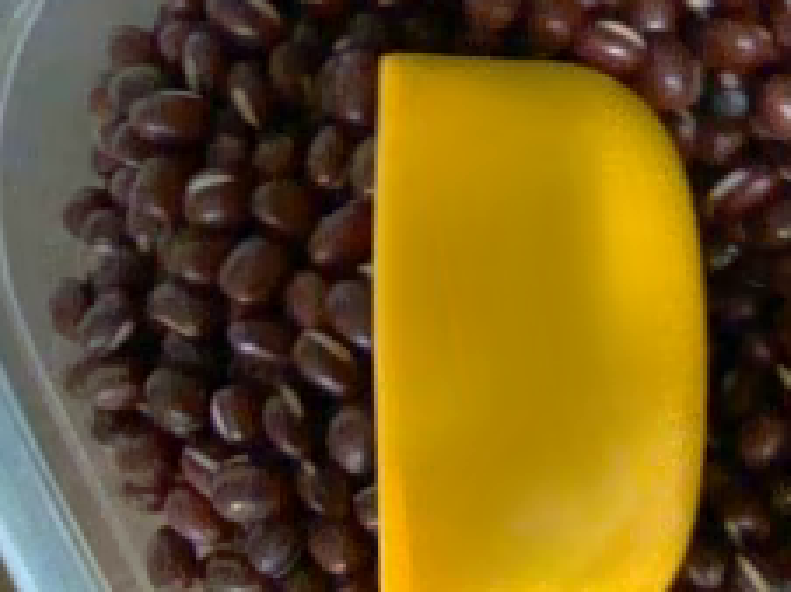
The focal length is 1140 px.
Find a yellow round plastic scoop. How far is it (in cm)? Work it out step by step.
Position in the image: (540, 285)
Edges: (375, 415), (704, 408)
Span in pixels = √((704 - 375)² + (415 - 408)²) = 329 px
Physical span ≈ 2.9 cm
Depth = focal length × physical span / span in pixels = 1140 × 2.9 / 329 = 10.0 cm
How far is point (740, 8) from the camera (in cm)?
10.5
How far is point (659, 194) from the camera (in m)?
0.101
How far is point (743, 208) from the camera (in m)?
0.108
